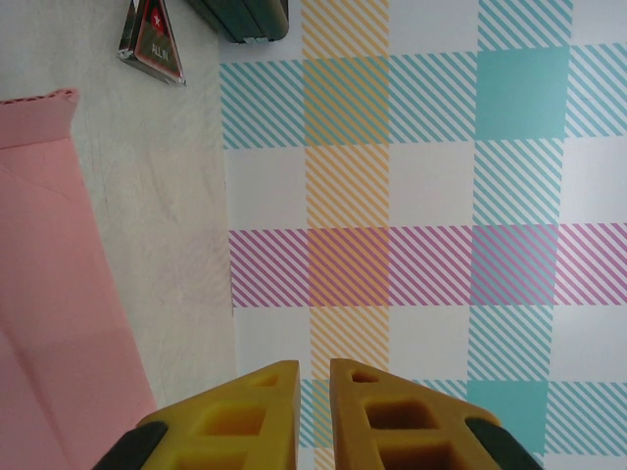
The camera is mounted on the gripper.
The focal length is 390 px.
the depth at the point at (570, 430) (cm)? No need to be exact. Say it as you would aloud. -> Forty-three centimetres
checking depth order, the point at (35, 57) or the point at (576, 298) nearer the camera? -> The point at (35, 57)
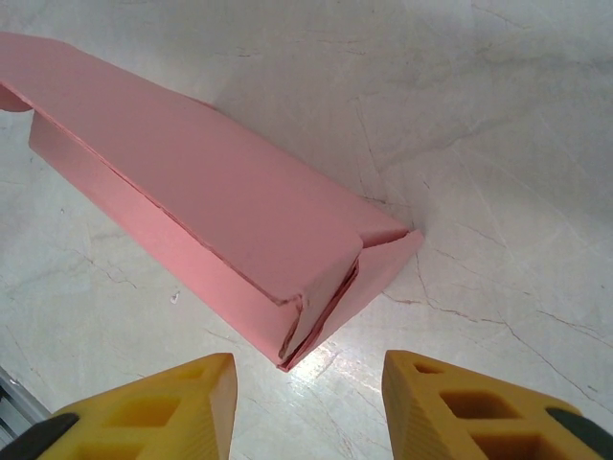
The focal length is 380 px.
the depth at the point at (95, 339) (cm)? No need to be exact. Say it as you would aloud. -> Thirty centimetres
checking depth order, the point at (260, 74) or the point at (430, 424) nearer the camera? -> The point at (430, 424)
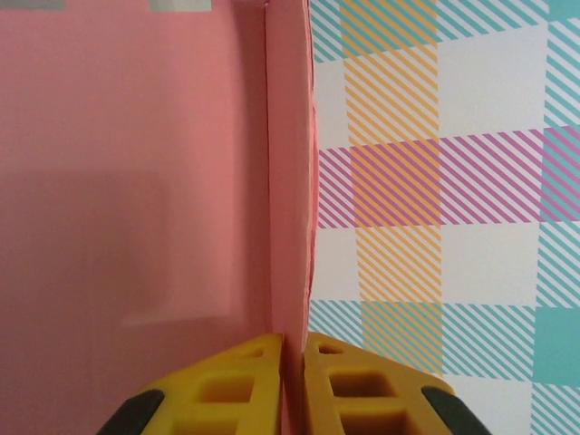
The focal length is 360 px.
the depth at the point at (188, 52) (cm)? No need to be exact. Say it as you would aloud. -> Twelve centimetres
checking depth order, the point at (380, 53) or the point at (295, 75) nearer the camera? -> The point at (295, 75)
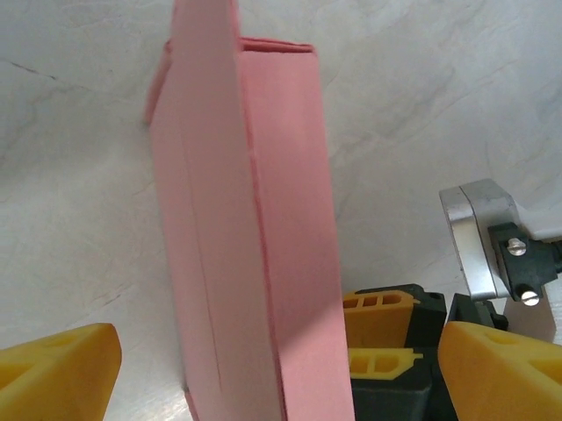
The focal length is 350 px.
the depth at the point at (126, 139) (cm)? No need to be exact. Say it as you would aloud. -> Seventeen centimetres
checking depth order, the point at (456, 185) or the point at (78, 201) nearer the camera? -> The point at (78, 201)
